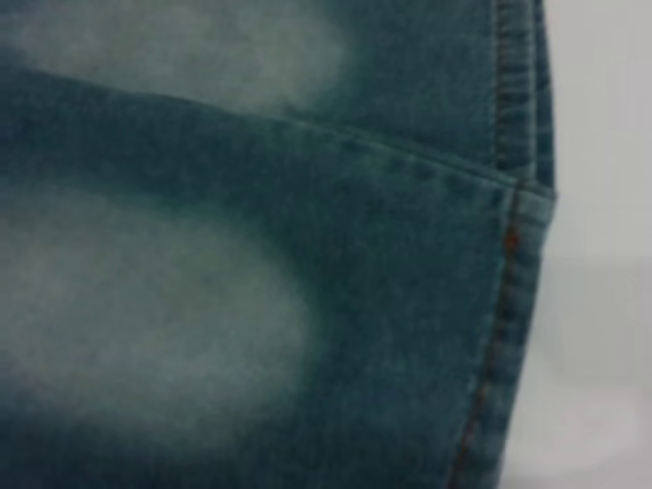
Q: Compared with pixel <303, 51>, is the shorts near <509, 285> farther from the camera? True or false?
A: false
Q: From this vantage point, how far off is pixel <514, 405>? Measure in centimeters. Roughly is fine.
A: I'd say 24 cm.
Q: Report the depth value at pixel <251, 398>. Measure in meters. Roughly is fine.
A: It's roughly 0.23 m from the lens.
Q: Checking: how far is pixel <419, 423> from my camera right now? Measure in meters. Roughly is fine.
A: It's roughly 0.23 m from the lens.
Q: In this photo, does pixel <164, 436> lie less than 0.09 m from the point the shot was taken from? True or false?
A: false
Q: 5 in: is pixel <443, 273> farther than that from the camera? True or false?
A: true
